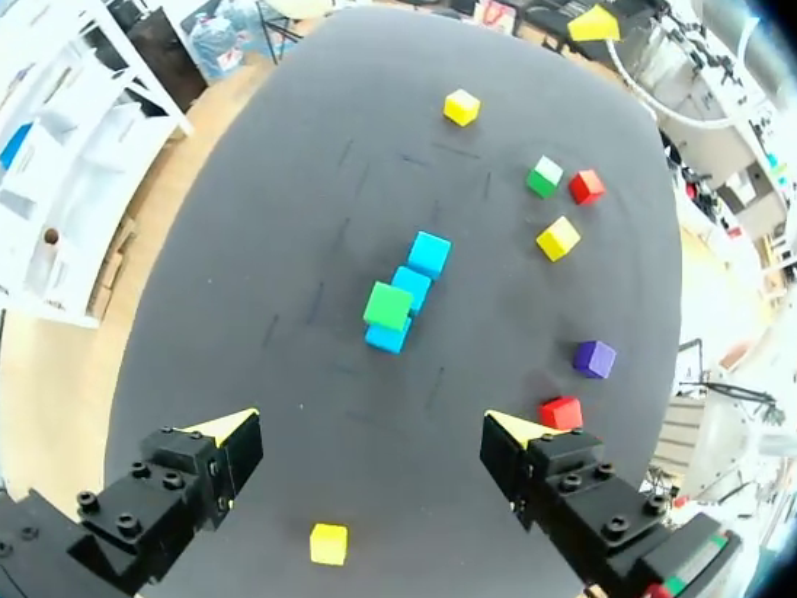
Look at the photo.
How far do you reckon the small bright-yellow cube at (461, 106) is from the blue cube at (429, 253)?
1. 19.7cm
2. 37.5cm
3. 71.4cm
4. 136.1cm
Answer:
1. 19.7cm
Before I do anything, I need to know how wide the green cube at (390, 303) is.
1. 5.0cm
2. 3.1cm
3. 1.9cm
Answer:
2. 3.1cm
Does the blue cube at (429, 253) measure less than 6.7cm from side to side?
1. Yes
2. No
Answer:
1. Yes
